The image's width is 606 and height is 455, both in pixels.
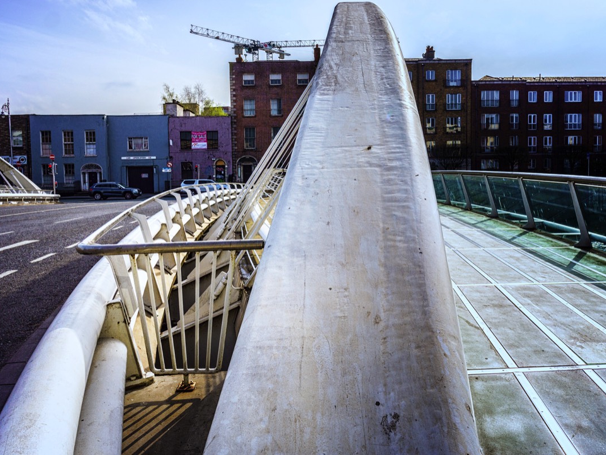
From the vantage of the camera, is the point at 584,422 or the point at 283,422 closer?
the point at 283,422

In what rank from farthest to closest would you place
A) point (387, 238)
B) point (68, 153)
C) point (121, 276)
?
point (68, 153)
point (121, 276)
point (387, 238)

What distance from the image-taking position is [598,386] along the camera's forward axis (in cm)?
233

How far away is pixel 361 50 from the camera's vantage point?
2888mm

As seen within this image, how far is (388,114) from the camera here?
2.37 meters

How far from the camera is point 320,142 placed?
228cm

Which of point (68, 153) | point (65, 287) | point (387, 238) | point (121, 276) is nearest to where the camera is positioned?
point (387, 238)

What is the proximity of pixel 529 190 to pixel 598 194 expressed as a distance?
1.91m

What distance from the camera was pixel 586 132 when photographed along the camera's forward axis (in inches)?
2067

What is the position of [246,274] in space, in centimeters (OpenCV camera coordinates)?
(-65, 55, 525)

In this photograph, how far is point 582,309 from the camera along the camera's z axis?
3.43 meters

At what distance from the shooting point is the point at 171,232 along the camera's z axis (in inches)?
256

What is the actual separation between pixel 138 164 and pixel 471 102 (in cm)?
3632

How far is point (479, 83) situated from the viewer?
50188 mm

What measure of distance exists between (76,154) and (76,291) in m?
48.0

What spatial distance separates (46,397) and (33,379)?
158 mm

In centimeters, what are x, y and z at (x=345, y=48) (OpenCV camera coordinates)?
(28, -117, 295)

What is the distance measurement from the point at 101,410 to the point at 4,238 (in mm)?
9107

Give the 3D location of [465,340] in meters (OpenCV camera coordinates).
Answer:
(1.05, 0.73, 2.88)

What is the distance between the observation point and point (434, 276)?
1.67m

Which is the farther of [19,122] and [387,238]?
[19,122]

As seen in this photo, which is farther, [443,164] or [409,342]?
[443,164]

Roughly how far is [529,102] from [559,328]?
57020 mm
